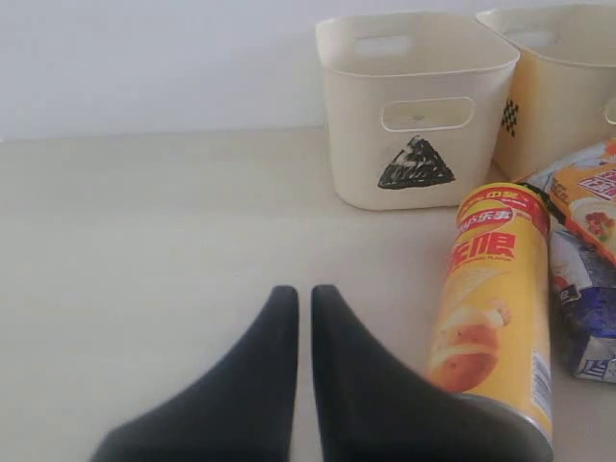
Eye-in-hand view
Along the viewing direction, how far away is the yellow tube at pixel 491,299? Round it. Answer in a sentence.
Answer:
The yellow tube at pixel 491,299 is at a depth of 27 centimetres.
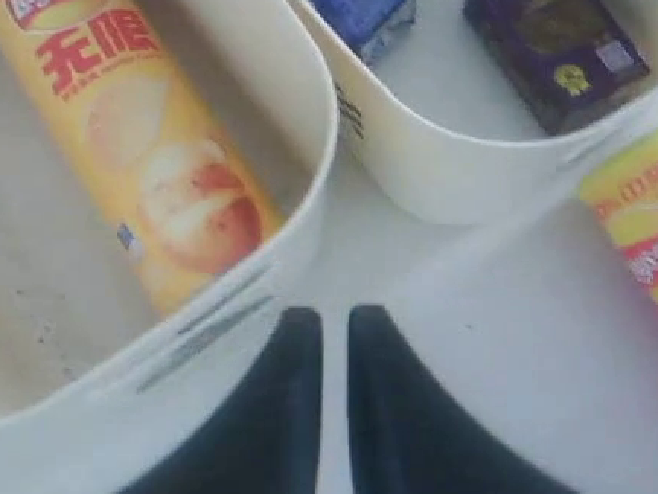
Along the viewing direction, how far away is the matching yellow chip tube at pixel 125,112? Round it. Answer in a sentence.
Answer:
The matching yellow chip tube at pixel 125,112 is at a depth of 32 centimetres.
